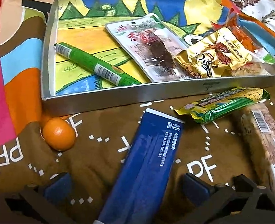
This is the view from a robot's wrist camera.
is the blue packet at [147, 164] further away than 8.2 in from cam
No
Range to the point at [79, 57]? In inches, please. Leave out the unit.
8.4
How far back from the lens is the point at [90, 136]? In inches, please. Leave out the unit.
6.9
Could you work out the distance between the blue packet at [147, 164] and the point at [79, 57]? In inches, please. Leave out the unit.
5.9
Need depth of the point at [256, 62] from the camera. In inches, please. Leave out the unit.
9.2
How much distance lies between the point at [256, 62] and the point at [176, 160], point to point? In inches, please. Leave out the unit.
8.0
